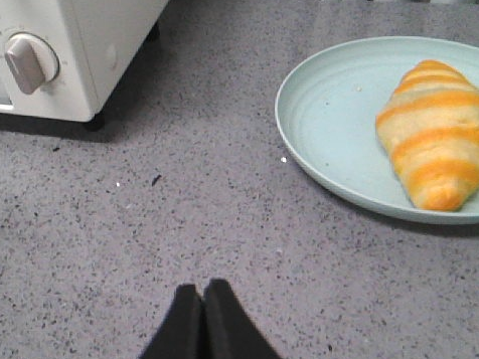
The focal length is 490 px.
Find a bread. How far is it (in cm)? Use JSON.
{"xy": [441, 132], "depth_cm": 30.5}
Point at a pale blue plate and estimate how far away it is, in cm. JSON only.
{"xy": [333, 116], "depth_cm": 38.6}
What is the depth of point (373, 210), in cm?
30.5
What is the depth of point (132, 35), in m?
0.409
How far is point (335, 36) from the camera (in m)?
0.477
